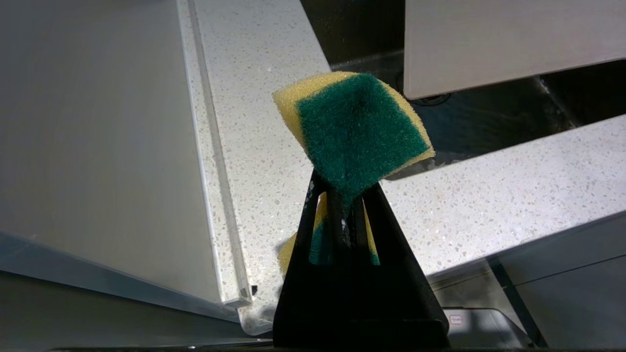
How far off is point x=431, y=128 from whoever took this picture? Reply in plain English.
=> Relative to the camera, point x=431, y=128 sits at a depth of 64.7 centimetres.
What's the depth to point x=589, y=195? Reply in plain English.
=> The z-distance from the camera to point x=589, y=195 is 28.0 centimetres.
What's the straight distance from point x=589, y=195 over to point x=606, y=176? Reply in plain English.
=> The straight-line distance between point x=589, y=195 and point x=606, y=176 is 2.9 centimetres.
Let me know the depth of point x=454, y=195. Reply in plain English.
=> Point x=454, y=195 has a depth from the camera of 28.4 centimetres.
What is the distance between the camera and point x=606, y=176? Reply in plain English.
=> Point x=606, y=176 sits 28.8 centimetres from the camera.
